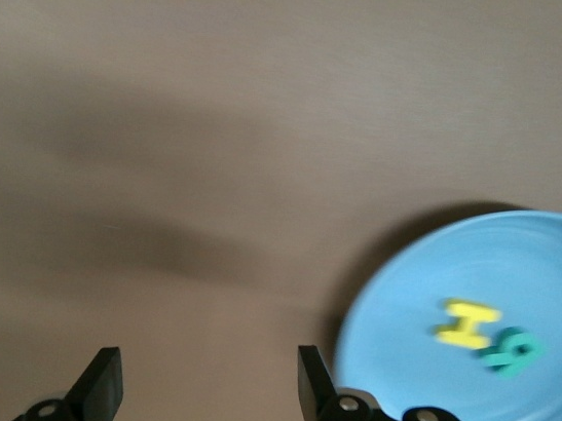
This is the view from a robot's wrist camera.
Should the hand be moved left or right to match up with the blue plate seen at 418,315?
right

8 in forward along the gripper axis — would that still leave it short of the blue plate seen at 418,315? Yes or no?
No

